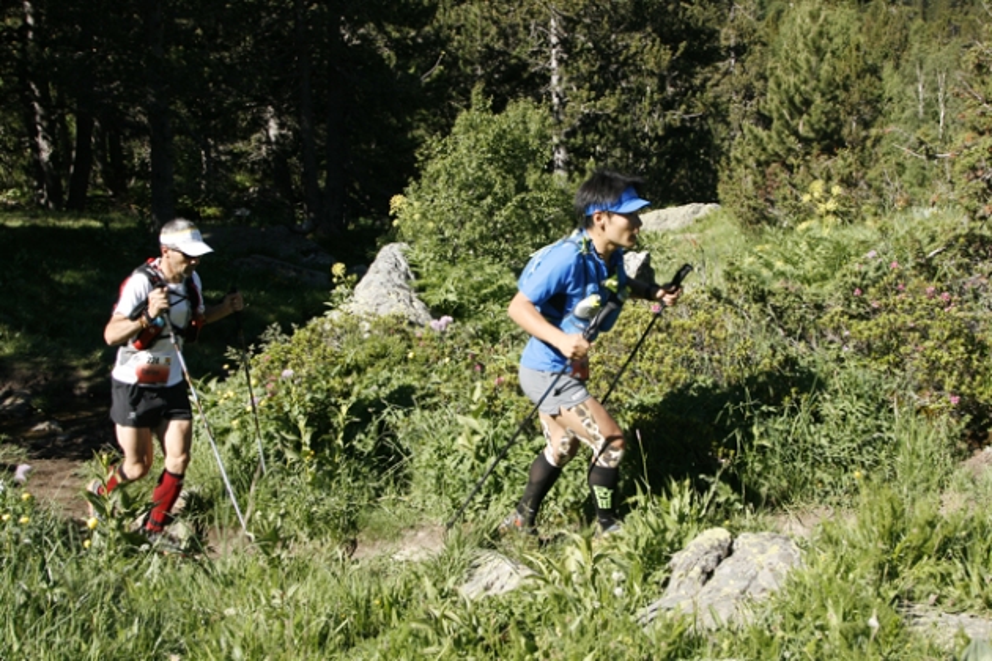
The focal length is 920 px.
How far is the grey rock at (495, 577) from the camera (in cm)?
414.5
